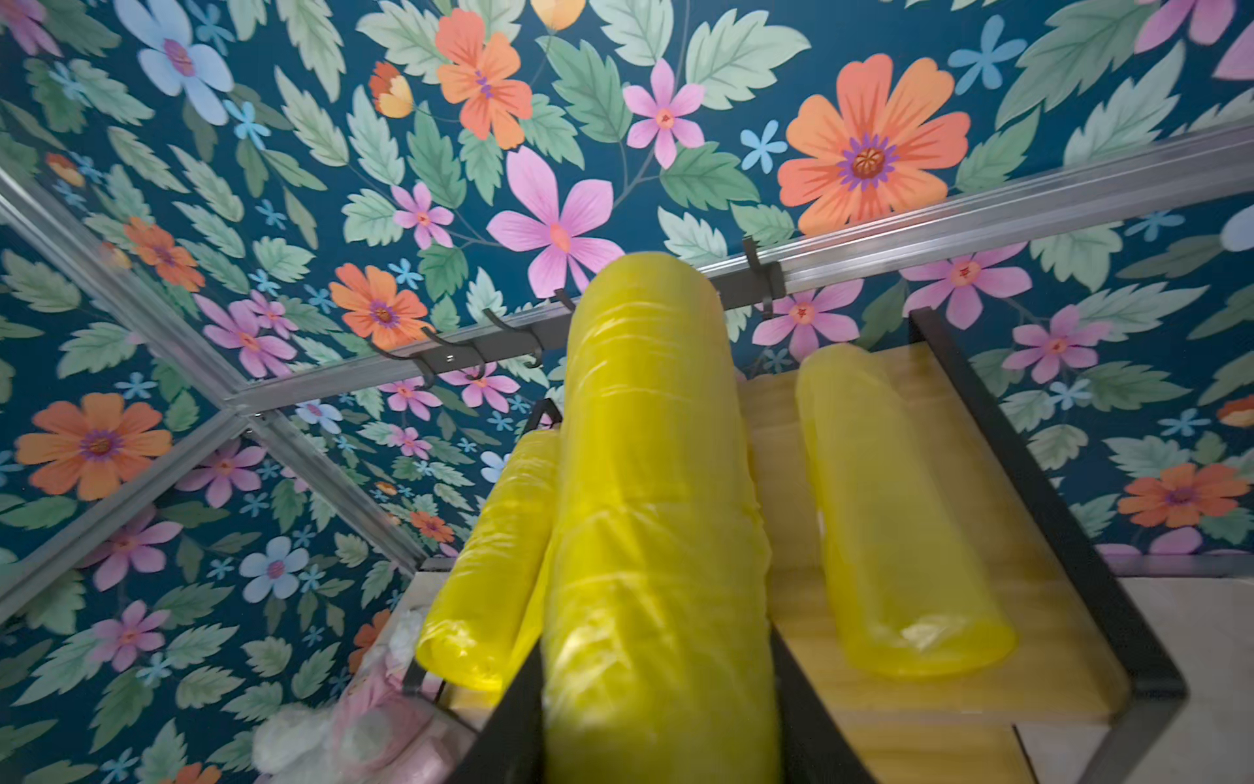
Side to side, the width of the yellow roll at [921, 622] is about 5.1cm.
